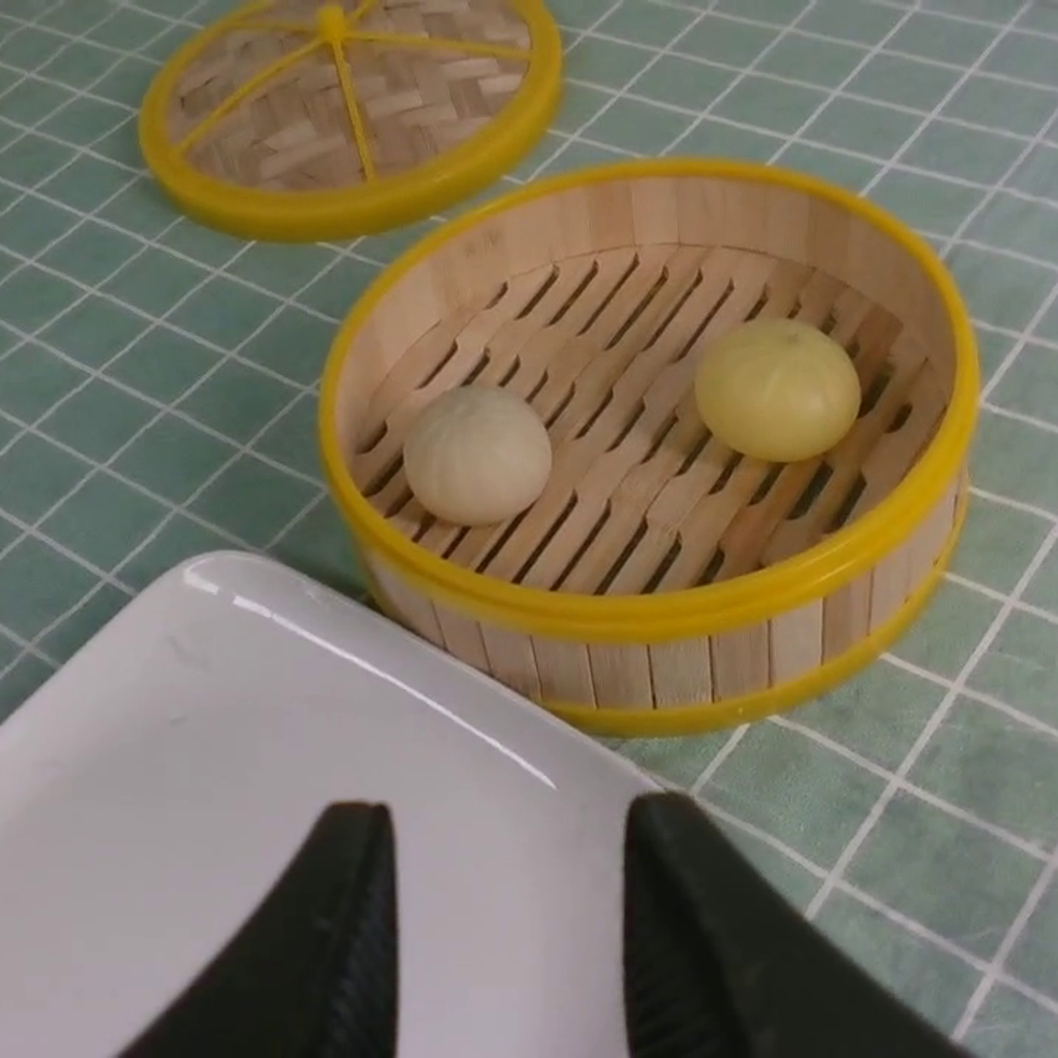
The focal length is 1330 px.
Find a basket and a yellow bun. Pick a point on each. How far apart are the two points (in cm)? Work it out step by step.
Basket: pixel (669, 648), depth ≈ 40.1 cm
Yellow bun: pixel (773, 384), depth ≈ 44.1 cm
Offset across the image ≈ 9.4 cm
Depth offset = 44.1 − 40.1 = 4.0 cm
Straight-line distance = √(offset across the image² + depth offset²) = √(9.4² + 4.0²) = 10.2 cm
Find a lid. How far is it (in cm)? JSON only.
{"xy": [337, 115], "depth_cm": 66.4}
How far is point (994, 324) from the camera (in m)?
0.53
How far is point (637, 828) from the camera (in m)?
0.11
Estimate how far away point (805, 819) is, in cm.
40.8
